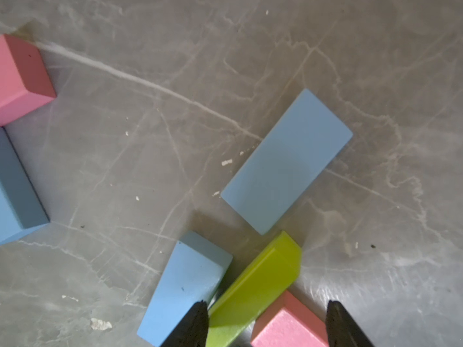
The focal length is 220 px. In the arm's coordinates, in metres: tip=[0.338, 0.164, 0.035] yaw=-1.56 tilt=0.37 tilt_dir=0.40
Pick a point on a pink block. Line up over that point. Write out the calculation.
Pink block: at (290, 339)
Going straight down, the gripper lands at: (266, 303)
Gap right in the image: about 0.011 m
Gap up in the image: about -0.022 m
Image right, in the arm's axes = (cos(yaw), sin(yaw)) = (cos(-1.56), sin(-1.56)) = (0.011, -1.000)
Image up, in the arm's axes = (-sin(yaw), cos(yaw)) = (1.000, 0.011)
Move = gap right * image right + gap up * image up = 0.011 * (0.011, -1.000) + (-0.022) * (1.000, 0.011) = (-0.022, -0.011) m
Goal = tip + move = (0.338, 0.164) + (-0.022, -0.011) = (0.316, 0.153) m
Distance to move = sqrt((-0.022)^2 + (-0.011)^2) = 0.025 m
Lined up before the move (within 0.02 m)? 0.025 >= 0.02, so no
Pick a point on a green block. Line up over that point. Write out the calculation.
Green block: at (272, 271)
Going straight down, the gripper lands at: (266, 303)
Gap right in the image: about 0.003 m
Gap up in the image: about 0.015 m
Image right, in the arm's axes = (cos(yaw), sin(yaw)) = (cos(-1.56), sin(-1.56)) = (0.011, -1.000)
Image up, in the arm's axes = (-sin(yaw), cos(yaw)) = (1.000, 0.011)
Move = gap right * image right + gap up * image up = 0.003 * (0.011, -1.000) + 0.015 * (1.000, 0.011) = (0.015, -0.003) m
Goal = tip + move = (0.338, 0.164) + (0.015, -0.003) = (0.353, 0.161) m
Distance to move = sqrt(0.015^2 + (-0.003)^2) = 0.015 m
Lined up before the move (within 0.02 m)? 0.015 < 0.02, so yes
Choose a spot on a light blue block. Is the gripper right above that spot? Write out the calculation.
Light blue block: at (2, 214)
Going straight down, the gripper lands at: (266, 303)
Gap right in the image: about -0.152 m
Gap up in the image: about 0.033 m
Image right, in the arm's axes = (cos(yaw), sin(yaw)) = (cos(-1.56), sin(-1.56)) = (0.011, -1.000)
Image up, in the arm's axes = (-sin(yaw), cos(yaw)) = (1.000, 0.011)
Move = gap right * image right + gap up * image up = -0.152 * (0.011, -1.000) + 0.033 * (1.000, 0.011) = (0.031, 0.152) m
Goal = tip + move = (0.338, 0.164) + (0.031, 0.152) = (0.369, 0.316) m
Distance to move = sqrt(0.031^2 + 0.152^2) = 0.155 m
Lined up (within 0.02 m)? 0.155 >= 0.02, so no
